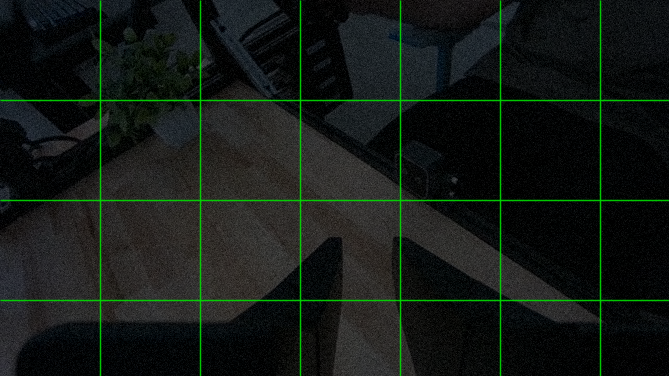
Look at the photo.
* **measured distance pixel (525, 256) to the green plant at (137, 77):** 48.4 cm.
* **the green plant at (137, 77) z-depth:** 42.7 cm.
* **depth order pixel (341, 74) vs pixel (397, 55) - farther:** Pixel (397, 55).
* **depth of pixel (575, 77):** 56.3 cm.
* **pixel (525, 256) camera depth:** 29.4 cm.
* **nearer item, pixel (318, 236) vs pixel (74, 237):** Pixel (318, 236).
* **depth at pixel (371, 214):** 36.1 cm.
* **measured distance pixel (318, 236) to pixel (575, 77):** 52.5 cm.
